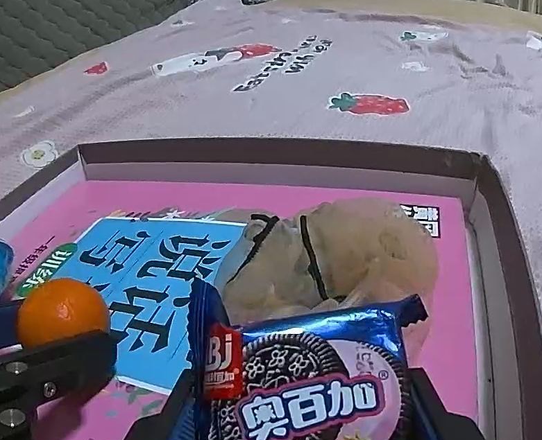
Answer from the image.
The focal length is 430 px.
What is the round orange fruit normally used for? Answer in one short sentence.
It is normally eaten as food.
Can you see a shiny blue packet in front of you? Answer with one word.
Yes
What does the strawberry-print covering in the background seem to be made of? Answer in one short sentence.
It seems to be made of soft fabric.
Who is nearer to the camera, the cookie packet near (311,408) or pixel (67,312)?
The cookie packet near (311,408), by the look of it.
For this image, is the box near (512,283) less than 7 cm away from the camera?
Nope
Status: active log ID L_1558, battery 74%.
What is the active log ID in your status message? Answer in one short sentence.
The active log ID is L_1558.
